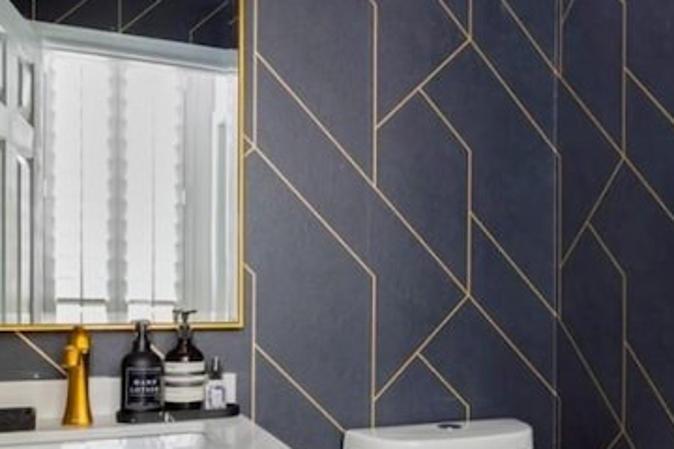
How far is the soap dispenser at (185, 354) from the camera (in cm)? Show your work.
Edges: (184, 309), (184, 410)
Physical span ≈ 20.4 cm
Span in pixels = 410 − 309 = 101 px
Focal length ≈ 770 px
Distance = focal length × physical span / span in pixels = 770 × 20.4 / 101 = 155.5 cm
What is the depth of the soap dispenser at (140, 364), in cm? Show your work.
Edges: (141, 321), (137, 417)
Physical span ≈ 19.0 cm
Span in pixels = √((141 − 137)² + (417 − 321)²) = 96 px
Distance = focal length × physical span / span in pixels = 770 × 19.0 / 96 = 152.4 cm
